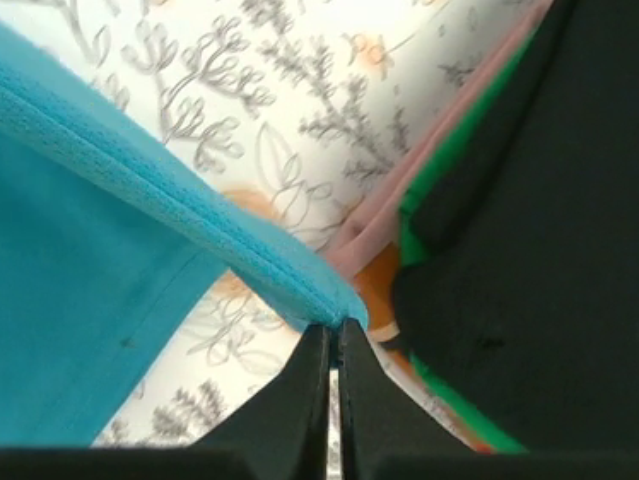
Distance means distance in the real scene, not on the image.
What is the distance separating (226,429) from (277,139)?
0.572 ft

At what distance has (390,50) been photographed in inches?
10.61

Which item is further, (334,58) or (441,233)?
(334,58)

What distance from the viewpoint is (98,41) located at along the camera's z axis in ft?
0.70

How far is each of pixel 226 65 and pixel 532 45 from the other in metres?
0.11

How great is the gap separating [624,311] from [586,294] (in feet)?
0.08

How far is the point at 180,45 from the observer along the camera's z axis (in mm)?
226

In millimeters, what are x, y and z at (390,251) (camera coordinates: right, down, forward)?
(27, 5, 256)

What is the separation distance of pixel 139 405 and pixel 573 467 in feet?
0.74

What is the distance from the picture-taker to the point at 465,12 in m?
0.29

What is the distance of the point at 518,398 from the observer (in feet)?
0.78

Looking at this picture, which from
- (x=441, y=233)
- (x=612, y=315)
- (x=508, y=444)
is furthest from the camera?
(x=508, y=444)

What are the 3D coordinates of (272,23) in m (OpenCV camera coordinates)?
(-0.017, -0.078, 0.242)

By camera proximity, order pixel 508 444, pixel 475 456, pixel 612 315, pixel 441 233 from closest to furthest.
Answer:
pixel 475 456 < pixel 441 233 < pixel 612 315 < pixel 508 444

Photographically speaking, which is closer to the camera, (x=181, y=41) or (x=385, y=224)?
(x=181, y=41)

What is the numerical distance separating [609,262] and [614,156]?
0.125 feet

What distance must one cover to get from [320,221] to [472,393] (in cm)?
8.7

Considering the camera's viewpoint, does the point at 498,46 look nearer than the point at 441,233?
No

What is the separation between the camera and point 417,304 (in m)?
0.21

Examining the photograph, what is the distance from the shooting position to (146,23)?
0.22m

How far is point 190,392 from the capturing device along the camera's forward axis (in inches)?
9.79

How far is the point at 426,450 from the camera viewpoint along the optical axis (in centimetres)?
7.7

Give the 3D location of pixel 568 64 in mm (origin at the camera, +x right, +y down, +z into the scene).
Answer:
(85, -60, 225)
